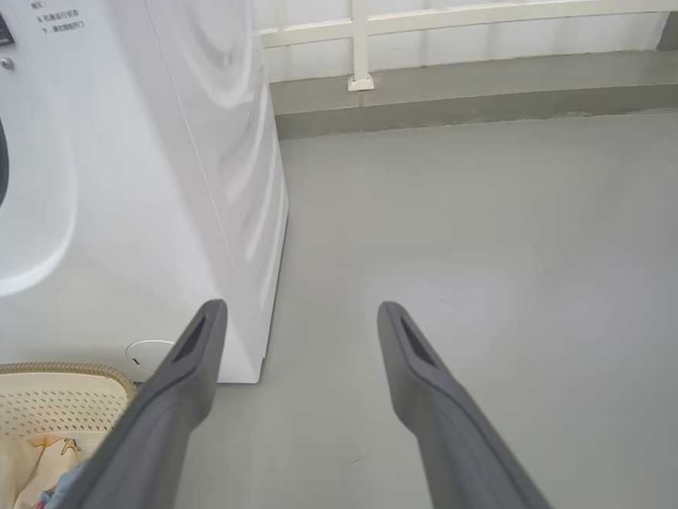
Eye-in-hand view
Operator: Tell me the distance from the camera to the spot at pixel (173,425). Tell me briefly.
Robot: Close to 64 mm.
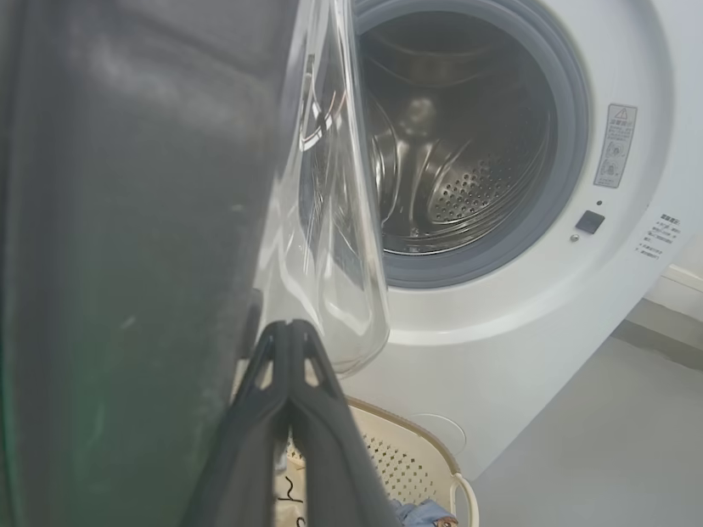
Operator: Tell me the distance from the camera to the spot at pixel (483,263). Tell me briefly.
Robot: Close to 506 mm.
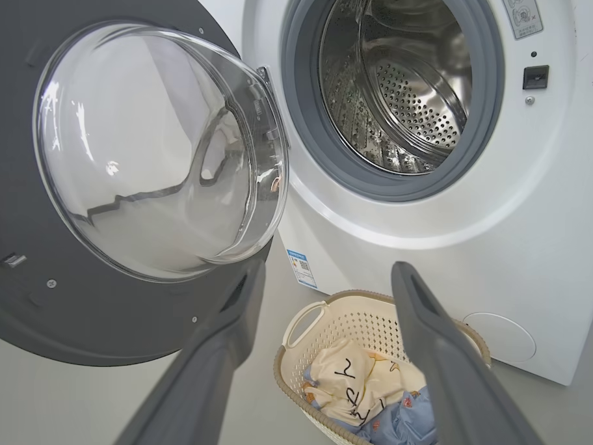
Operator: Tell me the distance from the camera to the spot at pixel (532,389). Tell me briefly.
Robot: Close to 455 mm.
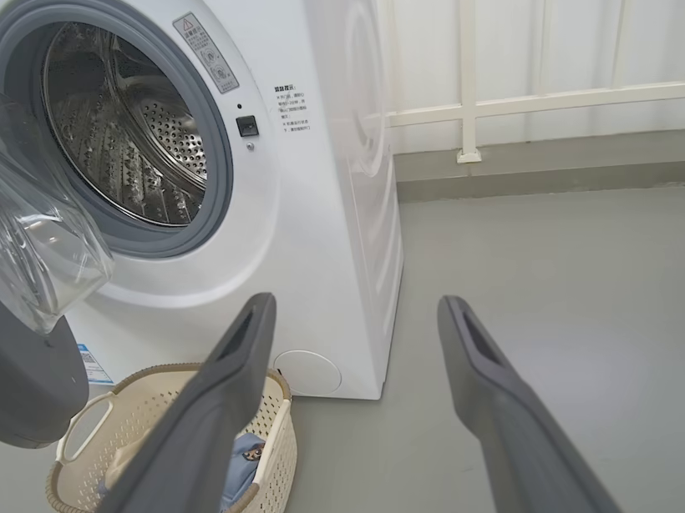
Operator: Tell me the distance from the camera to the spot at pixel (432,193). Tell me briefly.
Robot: Close to 1170 mm.
